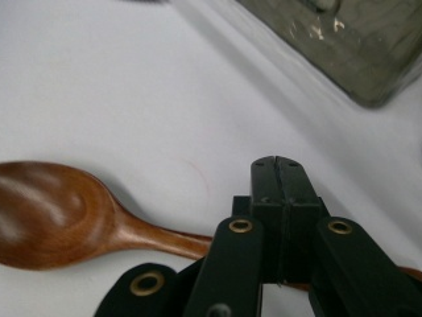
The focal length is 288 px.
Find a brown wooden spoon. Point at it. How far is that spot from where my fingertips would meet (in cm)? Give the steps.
Where the fingertips would meet: at (267, 175), depth ~ 11.2 cm
Brown wooden spoon: at (39, 211), depth ~ 10.9 cm
Forward = object depth - fingertip depth = 10.9 - 11.2 = -0.3 cm
Right of the fingertips ~ -8.8 cm
Down from the fingertips ~ 1.4 cm
Total distance = sqrt(forward**2 + right**2 + down**2) = sqrt((-0.3)**2 + (-8.8)**2 + 1.4**2) = 8.9 cm
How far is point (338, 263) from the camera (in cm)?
5.7
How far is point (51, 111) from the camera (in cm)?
14.5
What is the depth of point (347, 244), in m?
0.063
